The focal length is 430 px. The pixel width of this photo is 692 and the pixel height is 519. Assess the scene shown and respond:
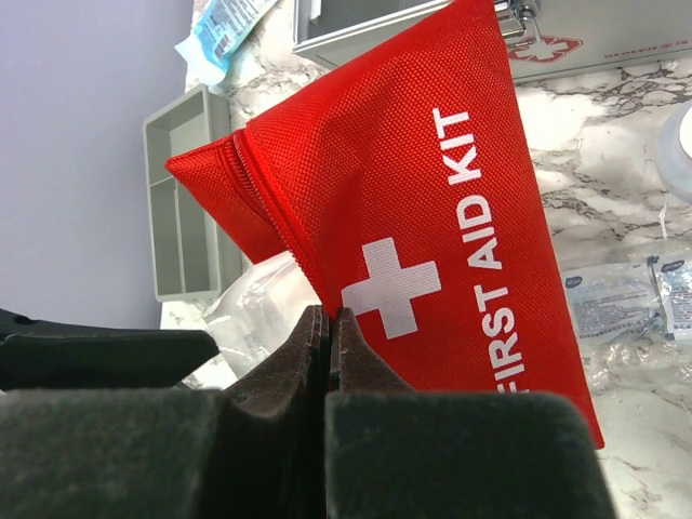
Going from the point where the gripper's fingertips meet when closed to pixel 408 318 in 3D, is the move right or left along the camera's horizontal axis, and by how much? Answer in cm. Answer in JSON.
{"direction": "right", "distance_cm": 2.7}

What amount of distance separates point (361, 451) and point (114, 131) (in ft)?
2.023

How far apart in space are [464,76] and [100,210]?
543 millimetres

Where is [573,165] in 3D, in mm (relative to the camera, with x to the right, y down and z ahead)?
(144, -62, 270)

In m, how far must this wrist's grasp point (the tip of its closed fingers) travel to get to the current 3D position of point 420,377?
0.040

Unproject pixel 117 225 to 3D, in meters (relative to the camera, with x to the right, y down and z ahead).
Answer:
(-0.313, -0.050, 0.567)

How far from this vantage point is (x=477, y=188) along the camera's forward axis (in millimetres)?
144

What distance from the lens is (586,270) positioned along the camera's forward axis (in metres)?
0.265

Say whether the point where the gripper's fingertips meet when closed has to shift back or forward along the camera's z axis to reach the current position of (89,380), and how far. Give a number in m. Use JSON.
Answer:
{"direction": "forward", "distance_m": 0.034}

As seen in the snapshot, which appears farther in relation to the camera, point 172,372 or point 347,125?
point 172,372

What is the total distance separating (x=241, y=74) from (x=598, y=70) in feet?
1.185

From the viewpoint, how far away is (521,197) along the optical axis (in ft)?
0.483

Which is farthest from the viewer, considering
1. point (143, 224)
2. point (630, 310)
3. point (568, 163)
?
point (143, 224)

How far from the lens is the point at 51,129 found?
0.486 meters

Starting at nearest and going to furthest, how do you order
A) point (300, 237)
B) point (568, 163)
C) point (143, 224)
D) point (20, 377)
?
point (300, 237)
point (20, 377)
point (568, 163)
point (143, 224)

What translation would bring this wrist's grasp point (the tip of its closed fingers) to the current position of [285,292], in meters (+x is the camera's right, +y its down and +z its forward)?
(-0.020, -0.007, 0.026)

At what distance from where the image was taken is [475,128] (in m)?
0.141

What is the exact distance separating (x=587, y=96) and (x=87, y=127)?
535mm

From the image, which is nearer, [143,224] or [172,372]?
[172,372]

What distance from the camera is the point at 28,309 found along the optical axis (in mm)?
509

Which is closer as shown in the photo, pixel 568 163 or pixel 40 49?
pixel 568 163

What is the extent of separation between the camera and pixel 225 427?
37 millimetres

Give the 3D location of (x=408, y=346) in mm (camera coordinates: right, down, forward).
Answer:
(21, 30, 154)

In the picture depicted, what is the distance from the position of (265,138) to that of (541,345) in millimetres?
124

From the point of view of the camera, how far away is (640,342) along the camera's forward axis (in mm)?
248

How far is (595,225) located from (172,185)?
0.481 m

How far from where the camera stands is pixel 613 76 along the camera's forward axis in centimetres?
25.6
